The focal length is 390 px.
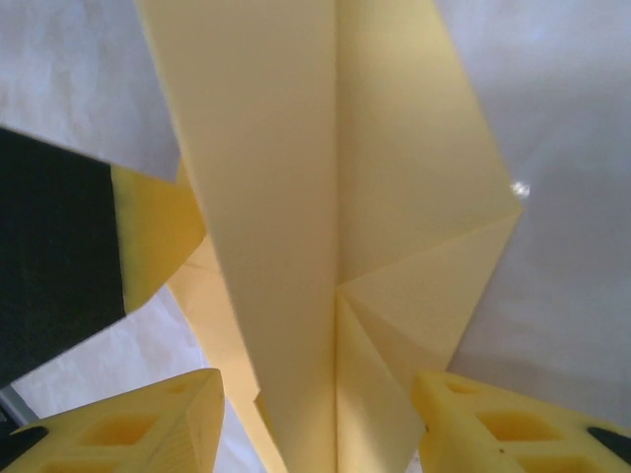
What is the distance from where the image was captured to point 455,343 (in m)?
0.100

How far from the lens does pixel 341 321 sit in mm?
118

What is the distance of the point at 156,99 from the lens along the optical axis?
0.516 ft

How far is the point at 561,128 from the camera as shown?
0.274 feet

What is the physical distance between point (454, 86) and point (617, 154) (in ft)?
0.125

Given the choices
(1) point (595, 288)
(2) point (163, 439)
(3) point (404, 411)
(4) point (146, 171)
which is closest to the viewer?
(2) point (163, 439)

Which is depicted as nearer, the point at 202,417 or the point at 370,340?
the point at 202,417

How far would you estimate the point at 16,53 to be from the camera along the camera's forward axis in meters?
0.222

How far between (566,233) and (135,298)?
9.6 centimetres

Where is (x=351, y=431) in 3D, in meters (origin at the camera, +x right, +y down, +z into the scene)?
(0.011, 0.058, 0.118)

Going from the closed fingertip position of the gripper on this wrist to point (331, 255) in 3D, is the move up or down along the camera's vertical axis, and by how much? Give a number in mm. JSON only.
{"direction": "up", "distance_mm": 31}

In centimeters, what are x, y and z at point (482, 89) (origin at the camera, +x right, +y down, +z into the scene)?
(4.0, -3.6, 9.1)

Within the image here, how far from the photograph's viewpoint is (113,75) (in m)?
0.172

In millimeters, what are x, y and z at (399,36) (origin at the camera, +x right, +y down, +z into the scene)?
(22, -53, 101)

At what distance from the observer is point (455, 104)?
3.75 inches

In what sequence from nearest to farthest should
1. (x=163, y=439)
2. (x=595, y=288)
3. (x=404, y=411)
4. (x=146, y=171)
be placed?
1. (x=163, y=439)
2. (x=595, y=288)
3. (x=404, y=411)
4. (x=146, y=171)

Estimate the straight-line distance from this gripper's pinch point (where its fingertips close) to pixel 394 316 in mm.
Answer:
30

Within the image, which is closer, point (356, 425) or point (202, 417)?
point (202, 417)

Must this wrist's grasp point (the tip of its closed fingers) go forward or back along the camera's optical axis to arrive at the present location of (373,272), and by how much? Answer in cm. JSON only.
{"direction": "forward", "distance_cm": 1.8}

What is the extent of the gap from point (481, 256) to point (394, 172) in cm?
3.1

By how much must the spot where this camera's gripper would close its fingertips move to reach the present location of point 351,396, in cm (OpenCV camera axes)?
(1.0, 1.2, 2.4)

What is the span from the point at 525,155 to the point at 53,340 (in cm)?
10.7

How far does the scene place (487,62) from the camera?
0.090 m

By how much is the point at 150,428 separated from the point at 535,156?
0.095 meters

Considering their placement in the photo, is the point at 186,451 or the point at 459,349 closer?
the point at 186,451

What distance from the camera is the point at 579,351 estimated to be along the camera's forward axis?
0.280 ft
